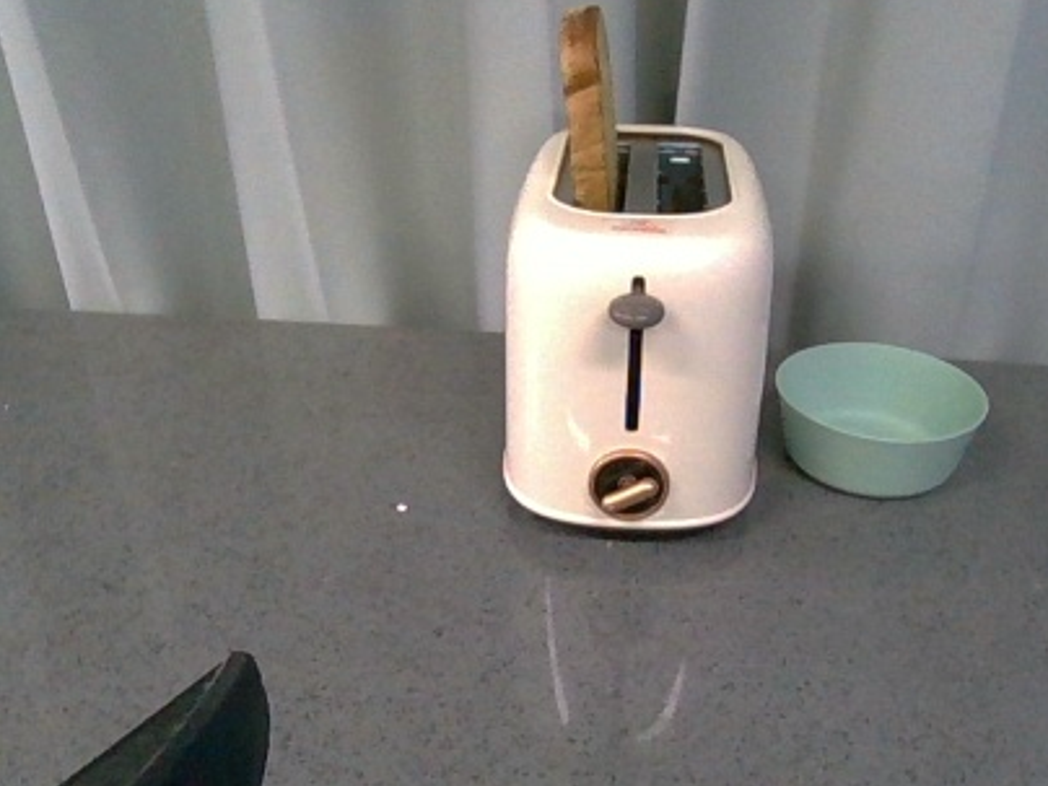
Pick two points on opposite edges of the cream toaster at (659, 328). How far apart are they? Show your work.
Real size ≈ 12.4 cm
Opposite edges: (507, 321), (766, 333)
Apparent size = sqrt((766 - 507)^2 + (333 - 321)^2) = 259 px
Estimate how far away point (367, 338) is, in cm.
77.2
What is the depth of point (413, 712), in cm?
44.0
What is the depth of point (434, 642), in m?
0.48
